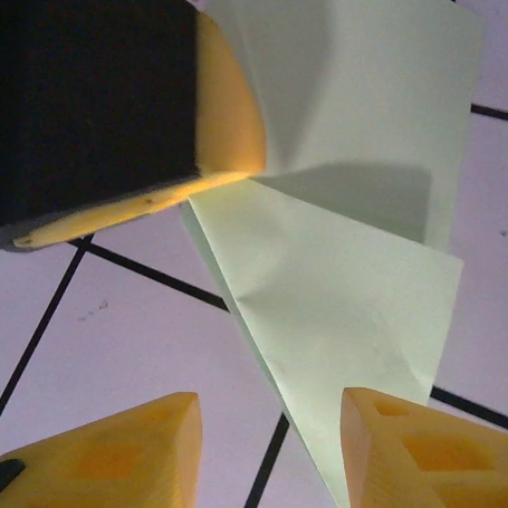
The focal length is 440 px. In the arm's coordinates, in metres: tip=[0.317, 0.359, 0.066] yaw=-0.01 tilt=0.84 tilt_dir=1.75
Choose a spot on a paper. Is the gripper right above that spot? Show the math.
Paper: at (342, 303)
Spot straight below the gripper: (300, 413)
Offset right in the picture ~ 0.016 m
Offset up in the picture ~ 0.034 m
Picture right, in the arm's axes = (cos(yaw), sin(yaw)) = (cos(-0.01), sin(-0.01)) = (1.000, -0.010)
Picture up, in the arm's axes = (-sin(yaw), cos(yaw)) = (0.010, 1.000)
Move = offset right * picture right + offset up * picture up = 0.016 * (1.000, -0.010) + 0.034 * (0.010, 1.000) = (0.016, 0.034) m
Target = tip + move = (0.317, 0.359) + (0.016, 0.034) = (0.333, 0.393) m
Distance to move = sqrt(0.016**2 + 0.034**2) = 0.038 m
Lined up (within 0.02 m)? 0.038 >= 0.02, so no
